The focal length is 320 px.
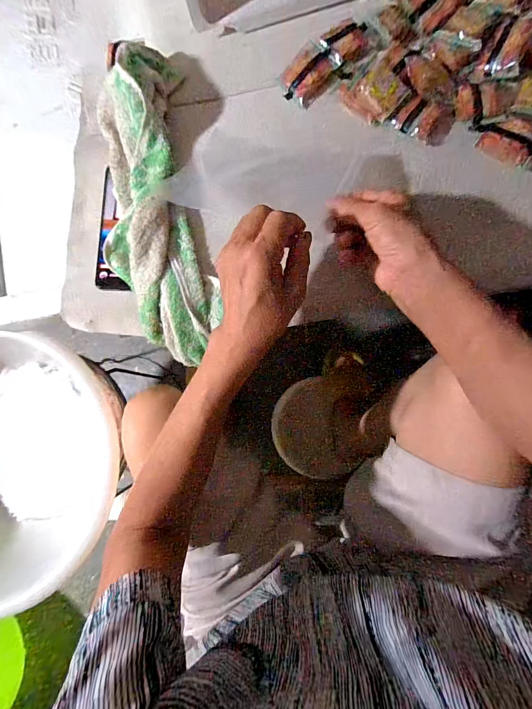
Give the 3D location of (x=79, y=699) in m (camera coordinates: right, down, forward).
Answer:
(-0.110, 0.204, 0.190)

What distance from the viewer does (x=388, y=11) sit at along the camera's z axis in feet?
1.239

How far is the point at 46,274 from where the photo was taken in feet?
1.437

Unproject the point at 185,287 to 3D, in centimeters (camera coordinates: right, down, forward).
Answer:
(-8.9, -7.4, 35.5)

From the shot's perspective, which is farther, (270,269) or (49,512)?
(49,512)

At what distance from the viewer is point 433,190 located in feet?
1.207

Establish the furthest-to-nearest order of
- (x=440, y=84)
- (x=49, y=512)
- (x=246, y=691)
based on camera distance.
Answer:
(x=49, y=512), (x=440, y=84), (x=246, y=691)

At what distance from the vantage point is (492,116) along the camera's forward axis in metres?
0.353

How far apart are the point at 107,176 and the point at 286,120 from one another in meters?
0.233

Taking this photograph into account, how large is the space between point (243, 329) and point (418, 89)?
1.111ft

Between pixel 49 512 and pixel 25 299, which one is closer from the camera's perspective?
pixel 25 299

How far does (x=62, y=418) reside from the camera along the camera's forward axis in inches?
22.94

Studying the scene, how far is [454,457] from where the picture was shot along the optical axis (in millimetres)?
329

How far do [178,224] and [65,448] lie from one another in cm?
46.8

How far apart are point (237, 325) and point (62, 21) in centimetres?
54.2

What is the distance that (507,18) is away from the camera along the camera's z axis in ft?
1.138

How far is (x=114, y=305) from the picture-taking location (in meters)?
0.408

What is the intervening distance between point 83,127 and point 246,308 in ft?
1.259

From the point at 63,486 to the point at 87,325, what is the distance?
0.353 metres

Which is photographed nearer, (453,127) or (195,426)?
(195,426)

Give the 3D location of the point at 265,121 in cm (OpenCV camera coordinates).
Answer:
(0.0, -28.4, 38.9)

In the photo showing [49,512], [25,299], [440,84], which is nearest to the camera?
[440,84]

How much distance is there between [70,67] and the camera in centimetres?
44.1
